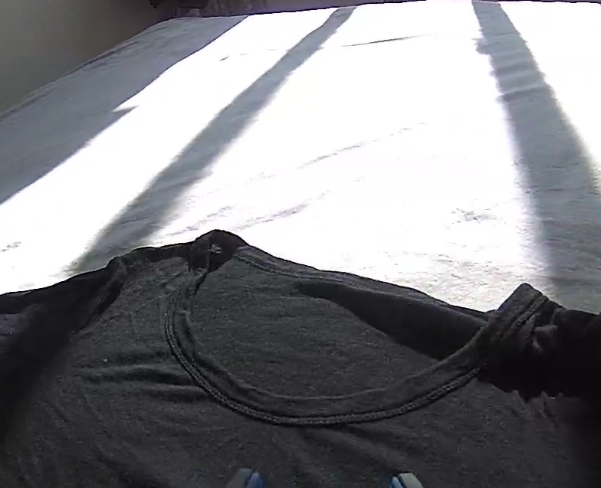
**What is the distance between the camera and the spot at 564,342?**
The spot at 564,342 appears at a camera distance of 24.0 cm.

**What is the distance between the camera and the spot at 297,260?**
The spot at 297,260 appears at a camera distance of 37.7 cm.

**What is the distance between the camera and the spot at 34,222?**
The spot at 34,222 appears at a camera distance of 54.8 cm.

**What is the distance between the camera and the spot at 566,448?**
The spot at 566,448 appears at a camera distance of 20.6 cm.

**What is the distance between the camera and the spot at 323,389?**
The spot at 323,389 appears at a camera distance of 26.3 cm.

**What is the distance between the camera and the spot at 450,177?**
The spot at 450,177 appears at a camera distance of 44.3 cm.

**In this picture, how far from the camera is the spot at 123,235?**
The camera is separated from the spot at 123,235 by 46.6 cm.

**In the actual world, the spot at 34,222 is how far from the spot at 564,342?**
The Euclidean distance from the spot at 34,222 to the spot at 564,342 measures 50.7 cm.

